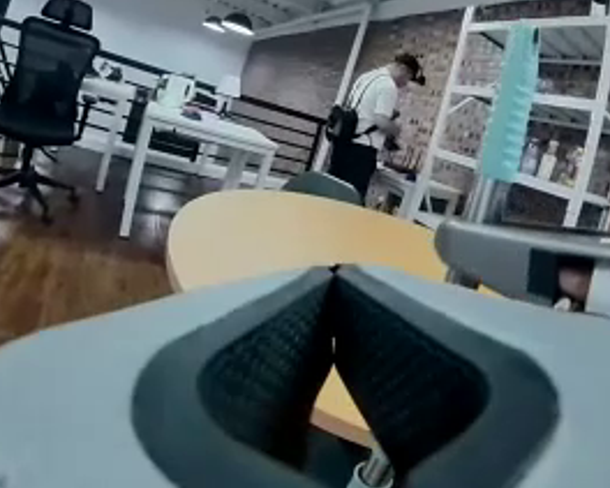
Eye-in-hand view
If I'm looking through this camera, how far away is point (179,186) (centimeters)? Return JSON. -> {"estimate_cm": 316.7}
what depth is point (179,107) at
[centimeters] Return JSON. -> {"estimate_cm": 222.3}
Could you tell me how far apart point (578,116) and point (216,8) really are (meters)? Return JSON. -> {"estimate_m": 4.940}
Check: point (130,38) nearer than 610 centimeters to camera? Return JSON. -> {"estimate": true}
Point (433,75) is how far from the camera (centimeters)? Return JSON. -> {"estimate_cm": 275.2}
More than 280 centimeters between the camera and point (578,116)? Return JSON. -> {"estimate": false}
